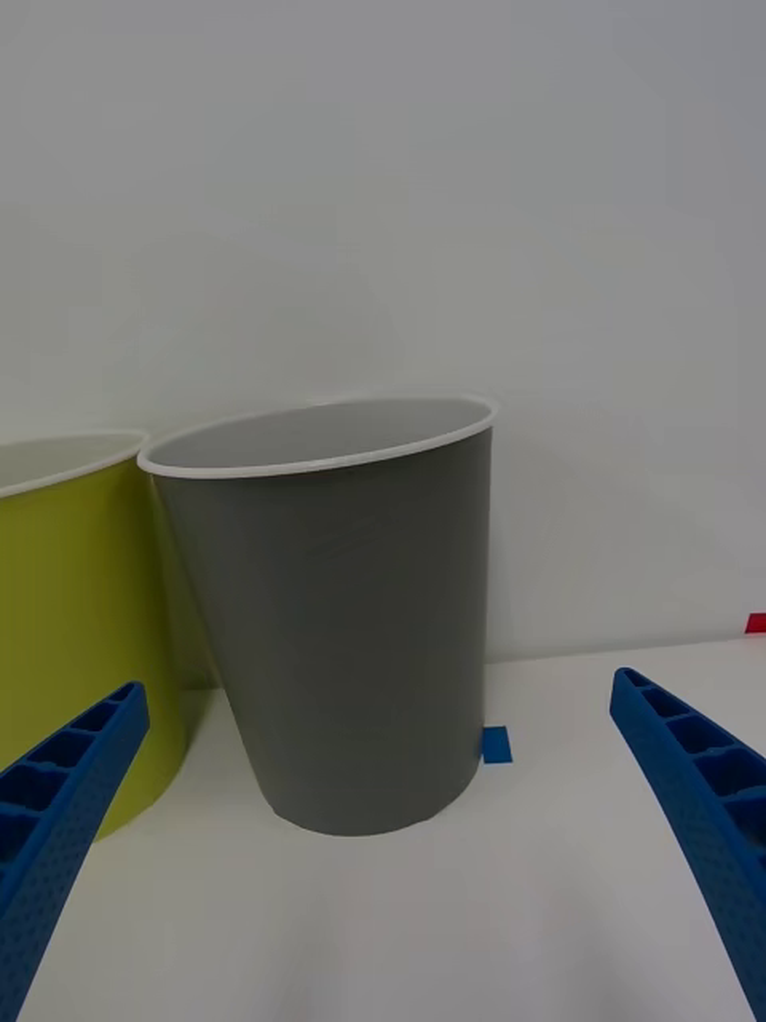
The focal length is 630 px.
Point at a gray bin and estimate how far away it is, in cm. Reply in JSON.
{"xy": [342, 598], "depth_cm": 30.9}
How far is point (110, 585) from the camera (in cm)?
36.5
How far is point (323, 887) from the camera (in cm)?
33.2
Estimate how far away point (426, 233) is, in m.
0.429
